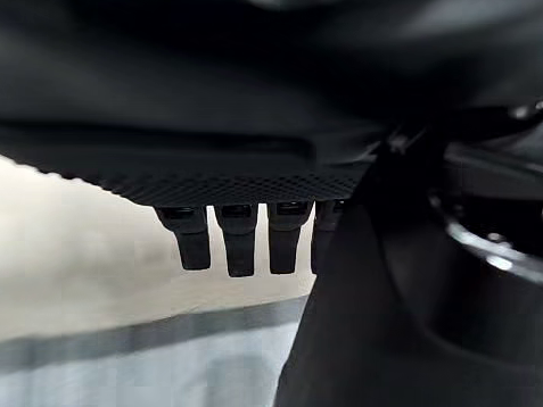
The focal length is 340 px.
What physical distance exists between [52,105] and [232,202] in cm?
4.6

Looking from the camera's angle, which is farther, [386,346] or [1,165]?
[1,165]

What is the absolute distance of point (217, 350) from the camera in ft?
1.72

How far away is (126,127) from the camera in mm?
62

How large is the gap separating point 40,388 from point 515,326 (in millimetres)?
600

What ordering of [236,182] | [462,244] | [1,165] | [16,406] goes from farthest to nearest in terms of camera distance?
[16,406] → [1,165] → [236,182] → [462,244]

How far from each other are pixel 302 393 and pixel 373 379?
2.4 centimetres

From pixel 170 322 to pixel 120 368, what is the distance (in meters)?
0.10

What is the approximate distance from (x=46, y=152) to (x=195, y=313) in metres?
0.51

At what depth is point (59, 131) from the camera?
0.206 ft

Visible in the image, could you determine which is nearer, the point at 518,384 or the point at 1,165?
the point at 518,384

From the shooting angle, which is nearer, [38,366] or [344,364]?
[344,364]

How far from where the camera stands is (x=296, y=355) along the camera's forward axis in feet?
0.28

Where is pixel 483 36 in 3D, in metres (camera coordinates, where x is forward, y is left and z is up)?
(0.053, -0.030, 0.024)

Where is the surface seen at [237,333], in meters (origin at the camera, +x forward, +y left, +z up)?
(0.538, 0.055, -0.211)

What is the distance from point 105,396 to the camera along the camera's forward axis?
0.47 metres

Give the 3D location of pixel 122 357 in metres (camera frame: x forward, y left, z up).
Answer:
(0.492, 0.224, -0.231)

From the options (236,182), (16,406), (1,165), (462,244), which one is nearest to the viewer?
(462,244)

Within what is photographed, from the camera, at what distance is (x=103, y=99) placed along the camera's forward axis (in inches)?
2.30

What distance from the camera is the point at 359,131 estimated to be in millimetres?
65

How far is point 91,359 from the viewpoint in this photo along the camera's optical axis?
0.48 meters

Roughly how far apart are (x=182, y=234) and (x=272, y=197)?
0.205ft

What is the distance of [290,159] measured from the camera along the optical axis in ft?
0.23
